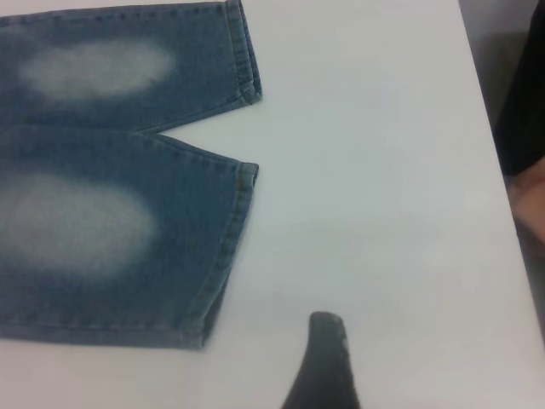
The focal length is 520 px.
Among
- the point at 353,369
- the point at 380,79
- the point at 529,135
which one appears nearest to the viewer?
the point at 353,369

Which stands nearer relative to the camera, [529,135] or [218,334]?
[218,334]

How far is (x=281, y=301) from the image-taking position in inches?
17.34

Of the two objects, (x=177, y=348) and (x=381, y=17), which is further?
(x=381, y=17)

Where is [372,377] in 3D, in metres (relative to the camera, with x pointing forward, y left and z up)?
(0.404, -0.081, -0.130)

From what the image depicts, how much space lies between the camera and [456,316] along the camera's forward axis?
42.7cm

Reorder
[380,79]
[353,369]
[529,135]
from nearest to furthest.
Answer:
[353,369], [380,79], [529,135]

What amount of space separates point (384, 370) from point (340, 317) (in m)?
0.053

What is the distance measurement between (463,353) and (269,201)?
0.213 m

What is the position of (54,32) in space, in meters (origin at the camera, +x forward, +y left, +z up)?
(0.634, 0.259, 0.214)

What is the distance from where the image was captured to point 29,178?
514 mm

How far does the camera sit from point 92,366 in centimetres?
41.8

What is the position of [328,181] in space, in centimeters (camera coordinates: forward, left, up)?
(50.7, -5.9, 2.7)

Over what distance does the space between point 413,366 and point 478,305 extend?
7.9 centimetres

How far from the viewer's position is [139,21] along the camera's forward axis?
641 mm

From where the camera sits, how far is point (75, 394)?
406mm

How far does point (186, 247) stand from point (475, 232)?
262 mm

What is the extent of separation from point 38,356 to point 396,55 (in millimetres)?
481

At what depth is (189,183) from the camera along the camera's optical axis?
1.672 feet

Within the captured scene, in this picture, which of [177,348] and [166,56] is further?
[166,56]

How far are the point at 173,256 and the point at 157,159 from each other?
0.364 feet

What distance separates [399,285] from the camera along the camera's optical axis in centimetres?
44.4

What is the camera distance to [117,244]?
47.5cm
